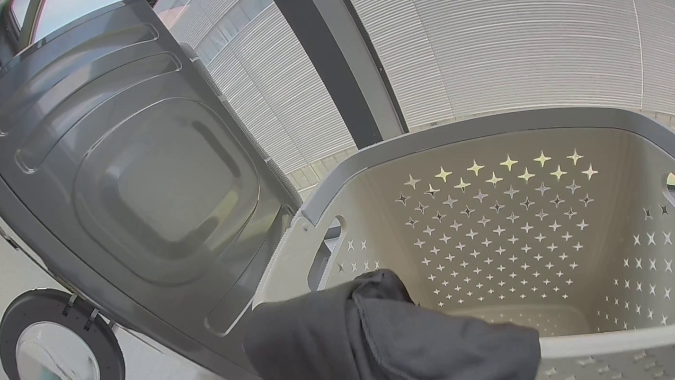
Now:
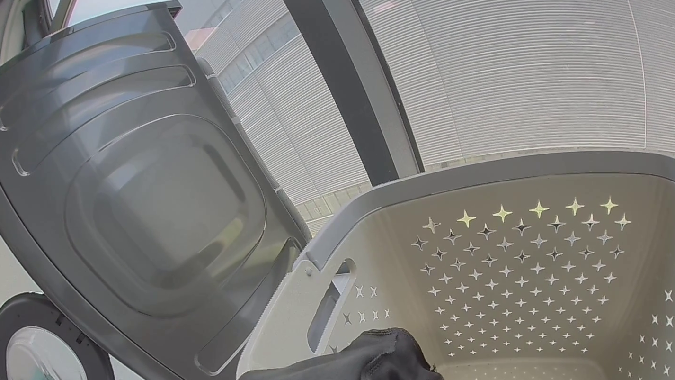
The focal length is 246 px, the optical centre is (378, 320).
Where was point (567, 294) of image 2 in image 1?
[543, 241]
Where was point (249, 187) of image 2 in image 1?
[240, 160]
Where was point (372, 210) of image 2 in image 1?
[358, 170]
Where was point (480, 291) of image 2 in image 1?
[461, 241]
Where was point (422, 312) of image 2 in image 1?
[410, 263]
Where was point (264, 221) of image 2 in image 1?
[257, 191]
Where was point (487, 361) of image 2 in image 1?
[475, 310]
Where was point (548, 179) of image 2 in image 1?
[516, 135]
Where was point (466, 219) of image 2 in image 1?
[443, 174]
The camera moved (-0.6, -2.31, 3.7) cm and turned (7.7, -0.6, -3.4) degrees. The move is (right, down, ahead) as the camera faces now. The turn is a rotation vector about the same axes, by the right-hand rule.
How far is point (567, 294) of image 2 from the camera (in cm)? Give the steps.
Match in image 1: (543, 241)
Lens distortion: too large to triangulate
Estimated depth ≈ 28.3 cm
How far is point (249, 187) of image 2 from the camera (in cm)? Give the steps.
Match in image 1: (240, 160)
Lens distortion: too large to triangulate
Estimated depth ≈ 36.4 cm
